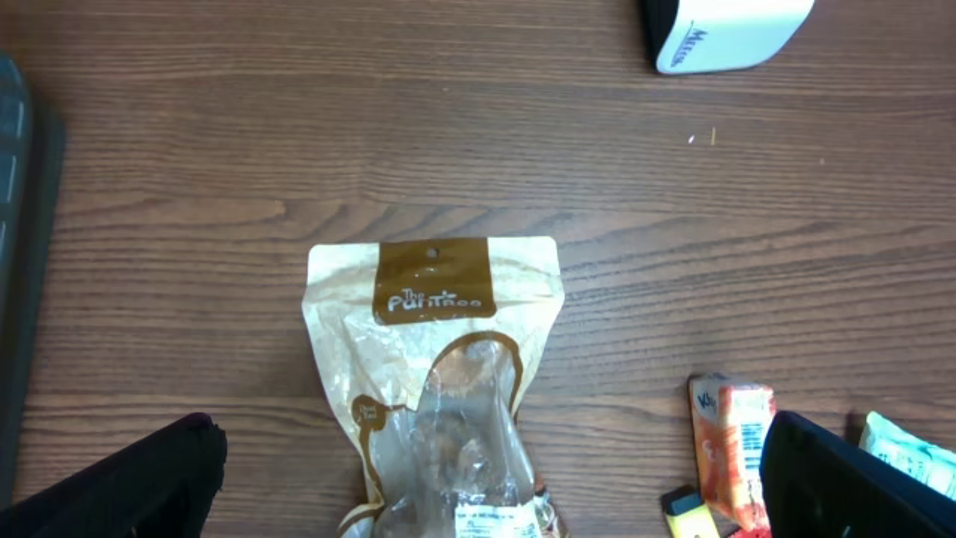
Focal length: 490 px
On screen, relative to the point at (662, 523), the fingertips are higher.
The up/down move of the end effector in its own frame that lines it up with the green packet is 15.4 cm down.
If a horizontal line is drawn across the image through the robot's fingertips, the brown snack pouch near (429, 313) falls above it.
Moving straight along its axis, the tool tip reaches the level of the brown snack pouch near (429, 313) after 16.3 cm.
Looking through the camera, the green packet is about 28.4 cm away.
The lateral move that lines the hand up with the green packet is 26.3 cm right.
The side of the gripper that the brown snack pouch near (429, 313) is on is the left.
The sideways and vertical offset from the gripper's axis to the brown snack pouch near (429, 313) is 2.7 cm left and 7.0 cm down.
